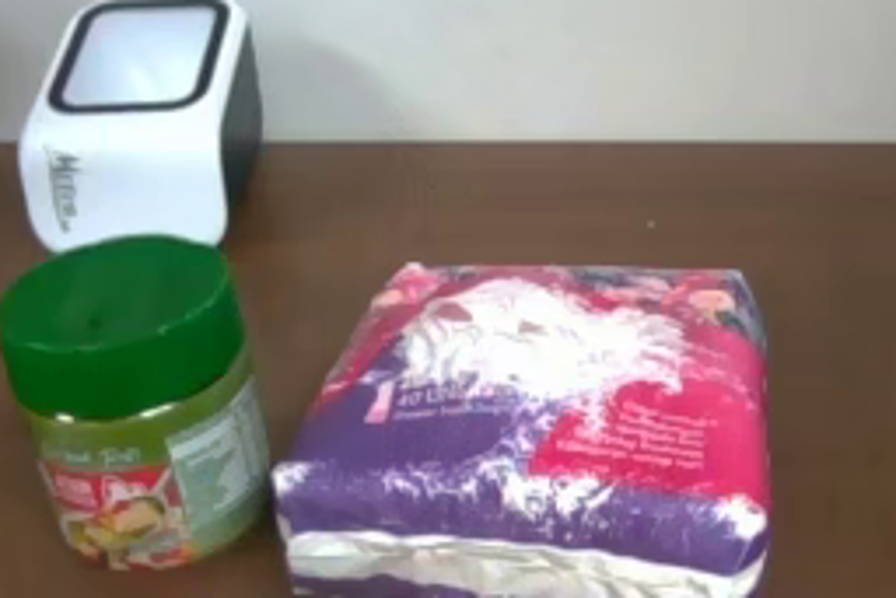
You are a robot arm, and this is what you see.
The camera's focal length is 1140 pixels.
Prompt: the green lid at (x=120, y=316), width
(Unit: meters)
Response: Maybe 0.061m.

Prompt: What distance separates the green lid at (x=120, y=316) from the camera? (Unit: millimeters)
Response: Around 312mm.

